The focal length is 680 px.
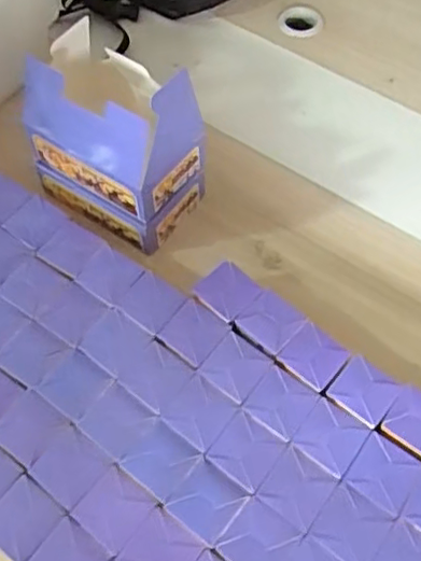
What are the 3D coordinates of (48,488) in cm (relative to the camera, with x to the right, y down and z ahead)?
(-15.4, 19.8, 66.7)

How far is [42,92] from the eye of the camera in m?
0.768

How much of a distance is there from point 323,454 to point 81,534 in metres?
0.239

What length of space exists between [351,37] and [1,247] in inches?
25.36

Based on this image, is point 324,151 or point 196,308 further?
point 324,151

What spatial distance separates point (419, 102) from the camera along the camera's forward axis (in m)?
0.996

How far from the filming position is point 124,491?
66.3 centimetres

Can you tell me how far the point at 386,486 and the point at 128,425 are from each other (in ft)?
0.847

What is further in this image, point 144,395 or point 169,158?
point 169,158

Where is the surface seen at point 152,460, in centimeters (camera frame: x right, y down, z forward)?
(-5.6, 17.4, 67.4)

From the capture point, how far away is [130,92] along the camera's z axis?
81.3cm

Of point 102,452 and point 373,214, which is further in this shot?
point 373,214

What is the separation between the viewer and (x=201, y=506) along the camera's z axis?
0.651m

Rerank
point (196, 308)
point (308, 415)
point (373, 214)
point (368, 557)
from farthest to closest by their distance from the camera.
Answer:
point (373, 214) > point (196, 308) > point (308, 415) > point (368, 557)

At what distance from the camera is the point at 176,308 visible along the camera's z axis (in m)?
0.763

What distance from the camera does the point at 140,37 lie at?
1072 mm

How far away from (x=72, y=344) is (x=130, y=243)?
6.93 inches

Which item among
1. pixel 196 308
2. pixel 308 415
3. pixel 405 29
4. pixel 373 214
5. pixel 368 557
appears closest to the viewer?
pixel 368 557

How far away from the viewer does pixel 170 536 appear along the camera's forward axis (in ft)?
2.102

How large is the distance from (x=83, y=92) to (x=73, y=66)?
0.034m

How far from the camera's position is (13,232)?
0.813 m

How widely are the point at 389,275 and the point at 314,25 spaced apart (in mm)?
483

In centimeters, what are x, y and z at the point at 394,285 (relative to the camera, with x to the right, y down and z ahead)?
(22.7, 0.5, 82.7)
